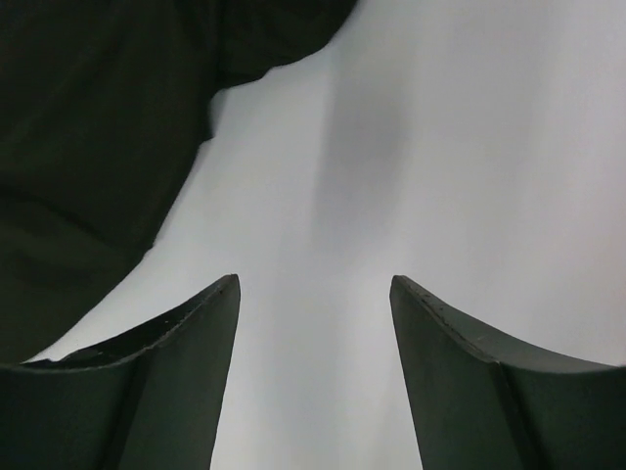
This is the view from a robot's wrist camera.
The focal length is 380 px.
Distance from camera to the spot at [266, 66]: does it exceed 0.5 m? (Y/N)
N
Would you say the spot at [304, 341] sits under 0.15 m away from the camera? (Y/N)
N
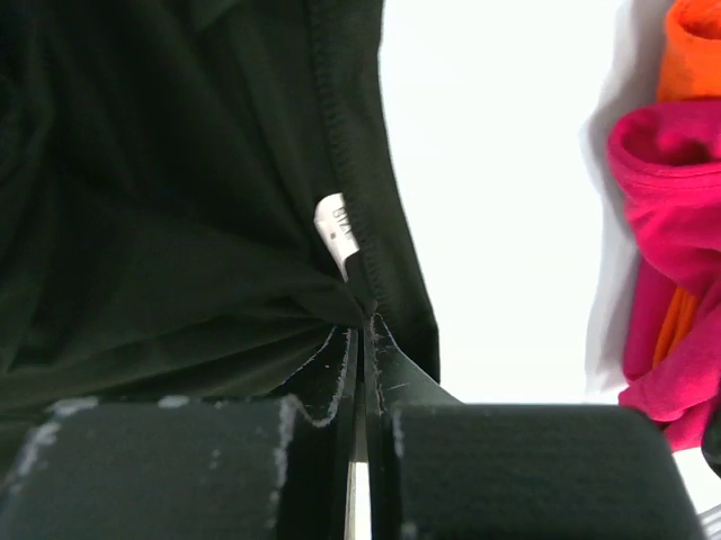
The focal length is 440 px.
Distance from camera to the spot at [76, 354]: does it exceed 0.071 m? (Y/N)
Y
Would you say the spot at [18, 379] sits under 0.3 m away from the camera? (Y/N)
Y
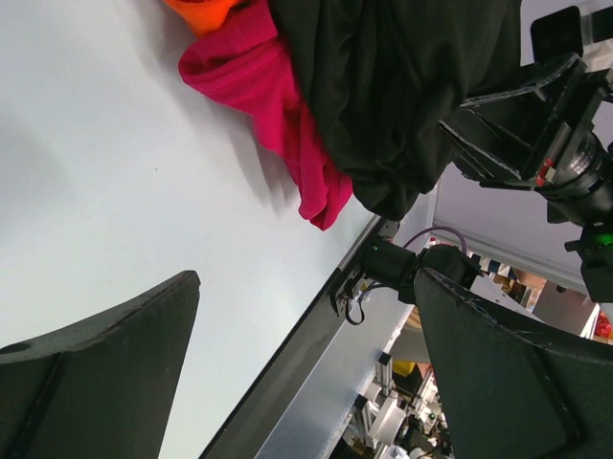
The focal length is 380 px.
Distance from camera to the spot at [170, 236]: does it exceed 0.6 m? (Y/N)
N
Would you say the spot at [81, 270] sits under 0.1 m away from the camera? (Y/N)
N
